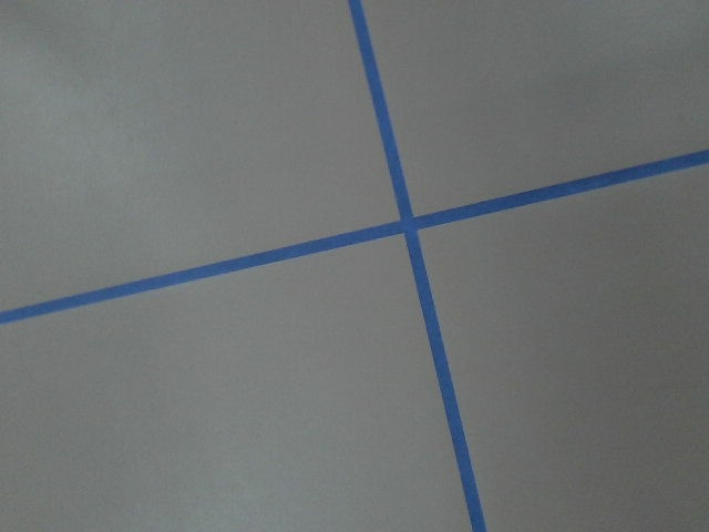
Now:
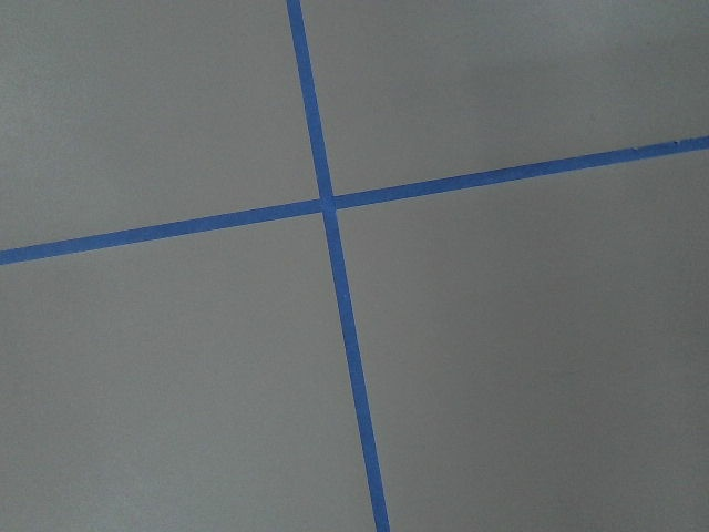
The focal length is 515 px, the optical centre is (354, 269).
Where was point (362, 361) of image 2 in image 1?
[451, 377]
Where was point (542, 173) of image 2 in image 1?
[629, 178]
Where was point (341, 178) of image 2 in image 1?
[420, 199]
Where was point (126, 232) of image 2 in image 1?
[225, 262]
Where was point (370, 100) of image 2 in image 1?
[445, 120]
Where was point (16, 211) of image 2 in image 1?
[130, 249]
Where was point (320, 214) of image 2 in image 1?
[402, 235]
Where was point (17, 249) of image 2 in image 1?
[132, 283]
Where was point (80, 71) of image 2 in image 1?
[178, 119]
